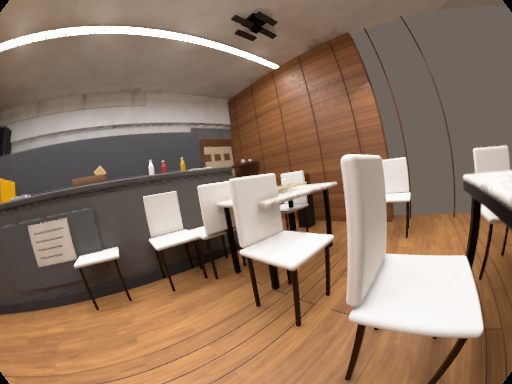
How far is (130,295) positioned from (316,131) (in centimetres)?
344.7

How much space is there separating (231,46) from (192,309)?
140.95 inches

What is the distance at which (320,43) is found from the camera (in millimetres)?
2524

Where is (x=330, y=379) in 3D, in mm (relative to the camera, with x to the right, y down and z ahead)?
(326, 821, 483)

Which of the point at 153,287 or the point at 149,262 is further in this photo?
the point at 149,262

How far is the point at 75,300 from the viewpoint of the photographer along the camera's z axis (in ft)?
3.353

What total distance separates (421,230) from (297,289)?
1993 millimetres

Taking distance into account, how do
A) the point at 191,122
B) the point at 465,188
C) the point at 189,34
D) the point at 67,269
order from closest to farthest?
1. the point at 465,188
2. the point at 67,269
3. the point at 189,34
4. the point at 191,122

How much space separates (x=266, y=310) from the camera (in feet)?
3.689

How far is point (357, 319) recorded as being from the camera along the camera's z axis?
39.9 centimetres

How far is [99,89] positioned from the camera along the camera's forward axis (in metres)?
2.404

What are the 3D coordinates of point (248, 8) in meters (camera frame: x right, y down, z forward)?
(-0.099, -2.433, 1.652)

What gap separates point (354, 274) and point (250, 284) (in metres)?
1.275

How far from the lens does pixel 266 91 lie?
3.637 meters

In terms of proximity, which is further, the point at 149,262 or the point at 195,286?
the point at 149,262

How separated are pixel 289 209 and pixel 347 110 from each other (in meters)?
1.810

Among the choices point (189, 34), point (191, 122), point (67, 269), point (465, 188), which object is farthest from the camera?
point (191, 122)

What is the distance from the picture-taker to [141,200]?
5.529 feet

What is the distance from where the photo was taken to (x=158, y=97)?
3436 millimetres

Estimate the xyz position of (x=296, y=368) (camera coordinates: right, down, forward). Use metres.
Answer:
(0.191, 0.834, 0.598)

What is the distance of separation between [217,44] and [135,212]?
269.9cm

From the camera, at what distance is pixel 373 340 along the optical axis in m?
0.622

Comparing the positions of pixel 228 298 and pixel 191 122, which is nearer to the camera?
pixel 228 298
